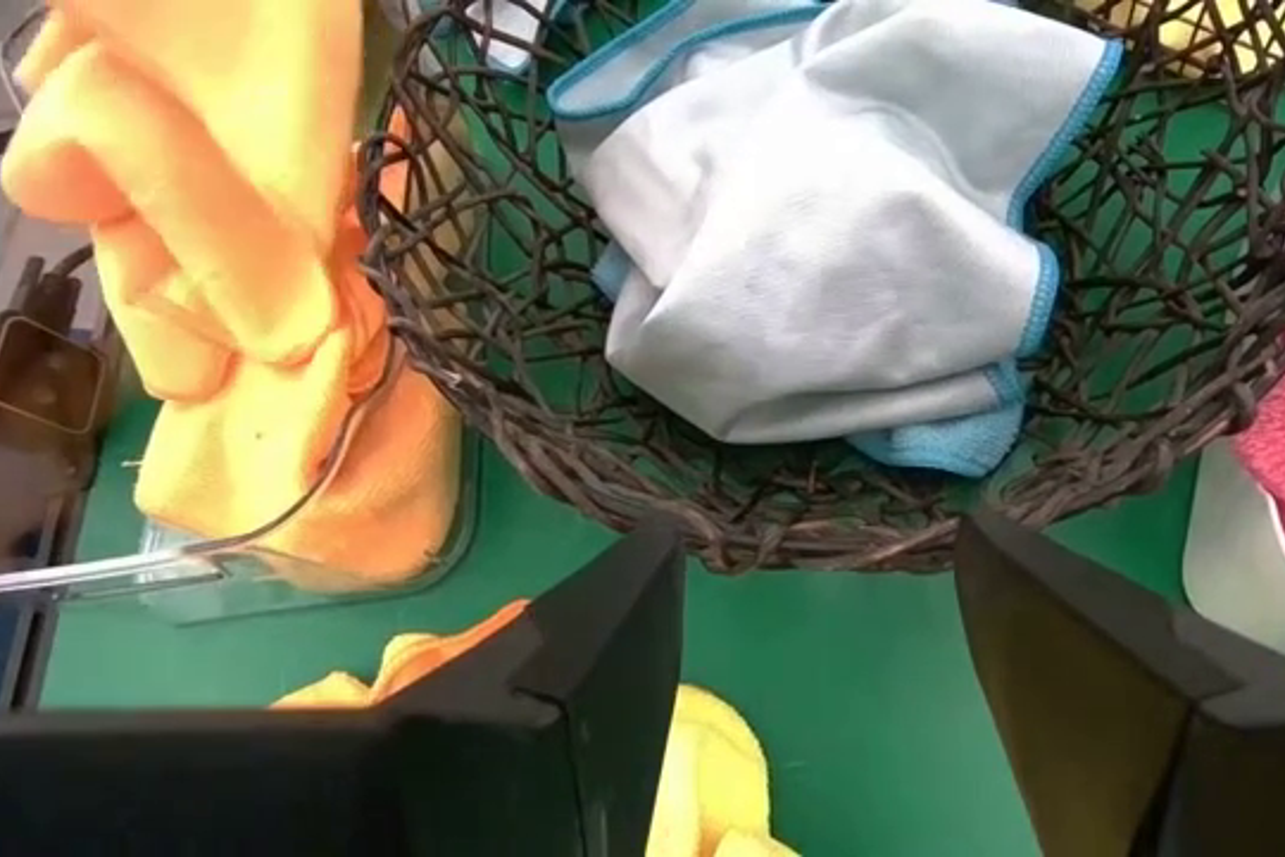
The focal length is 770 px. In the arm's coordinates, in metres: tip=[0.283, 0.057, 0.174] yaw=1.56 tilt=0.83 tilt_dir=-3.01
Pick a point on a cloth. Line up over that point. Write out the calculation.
Cloth: pixel (810, 191)
Where the gripper would land: (851, 709)
Gap right in the image ≈ -0.003 m
Gap up in the image ≈ 0.145 m
Image right, in the arm's axes = (cos(yaw), sin(yaw)) = (cos(1.56), sin(1.56)) = (0.011, 1.000)
Image up, in the arm's axes = (-sin(yaw), cos(yaw)) = (-1.000, 0.011)
Move = gap right · image right + gap up · image up = -0.003 · (0.011, 1.000) + 0.145 · (-1.000, 0.011) = (-0.145, -0.001) m
Goal = tip + move = (0.283, 0.057) + (-0.145, -0.001) = (0.138, 0.056) m
Length of the move = √((-0.145)² + (-0.001)²) = 0.145 m
Already lined up (within 0.02 m)? 0.145 ≥ 0.02, so no
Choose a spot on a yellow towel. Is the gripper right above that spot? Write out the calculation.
Yellow towel: pixel (710, 822)
Where the gripper would land: (851, 709)
Gap right in the image ≈ -0.040 m
Gap up in the image ≈ -0.034 m
Image right, in the arm's axes = (cos(yaw), sin(yaw)) = (cos(1.56), sin(1.56)) = (0.011, 1.000)
Image up, in the arm's axes = (-sin(yaw), cos(yaw)) = (-1.000, 0.011)
Move = gap right · image right + gap up · image up = -0.040 · (0.011, 1.000) + (-0.034) · (-1.000, 0.011) = (0.034, -0.040) m
Goal = tip + move = (0.283, 0.057) + (0.034, -0.040) = (0.317, 0.017) m
Length of the move = √(0.034² + (-0.040)²) = 0.052 m
Lined up (within 0.02 m)? 0.052 ≥ 0.02, so no
